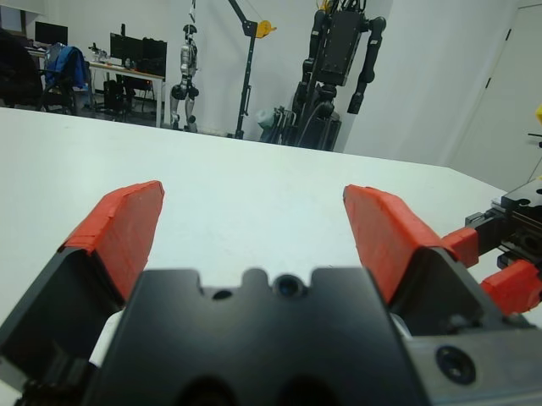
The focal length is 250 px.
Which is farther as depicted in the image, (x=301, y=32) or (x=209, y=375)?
(x=301, y=32)

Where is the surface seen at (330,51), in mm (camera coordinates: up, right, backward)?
(717, 329, -1119)

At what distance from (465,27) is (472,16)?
7.9 cm

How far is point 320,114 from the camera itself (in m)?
1.28

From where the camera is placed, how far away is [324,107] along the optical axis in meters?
1.27

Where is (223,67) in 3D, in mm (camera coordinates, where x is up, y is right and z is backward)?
(1175, -255, -2039)

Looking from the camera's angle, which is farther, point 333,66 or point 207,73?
point 207,73

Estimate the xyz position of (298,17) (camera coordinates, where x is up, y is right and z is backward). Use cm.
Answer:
(155.7, 33.8, -200.6)

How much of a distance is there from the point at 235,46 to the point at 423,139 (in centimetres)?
168.0

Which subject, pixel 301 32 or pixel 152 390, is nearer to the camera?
pixel 152 390

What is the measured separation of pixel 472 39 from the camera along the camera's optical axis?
173.8 cm

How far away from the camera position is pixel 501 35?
1714 mm

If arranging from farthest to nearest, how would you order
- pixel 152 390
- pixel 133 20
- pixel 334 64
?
1. pixel 133 20
2. pixel 334 64
3. pixel 152 390

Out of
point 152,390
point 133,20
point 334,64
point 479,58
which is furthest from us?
point 133,20

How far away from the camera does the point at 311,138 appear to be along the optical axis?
135.0 cm

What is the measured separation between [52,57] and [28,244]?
238.7cm

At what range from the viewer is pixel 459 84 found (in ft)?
6.13

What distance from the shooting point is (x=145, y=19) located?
2.46 meters

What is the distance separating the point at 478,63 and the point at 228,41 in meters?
1.86

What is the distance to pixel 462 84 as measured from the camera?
6.125 feet

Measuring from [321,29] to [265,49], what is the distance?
1.16 m

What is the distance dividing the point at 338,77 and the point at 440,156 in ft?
4.91

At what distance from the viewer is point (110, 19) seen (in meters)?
2.46
